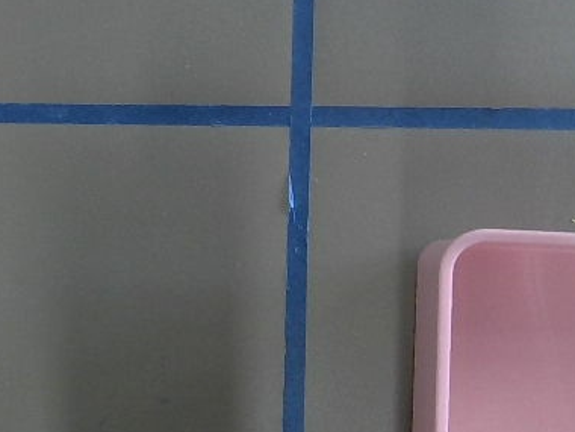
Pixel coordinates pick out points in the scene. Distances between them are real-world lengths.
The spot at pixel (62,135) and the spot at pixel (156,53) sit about 2.4in from each other.
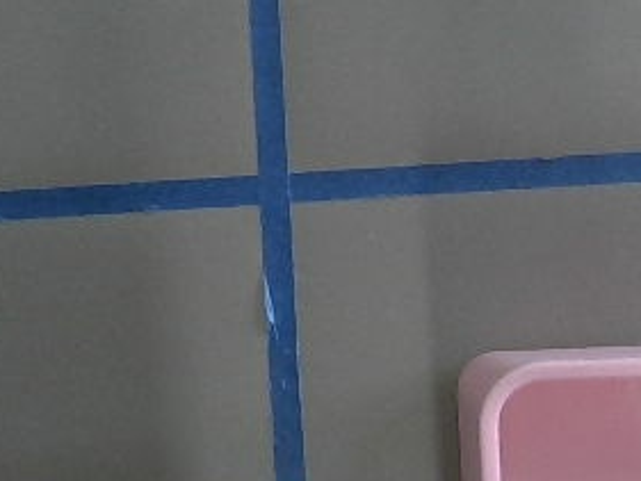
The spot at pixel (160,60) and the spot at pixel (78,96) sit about 1.2in from each other.
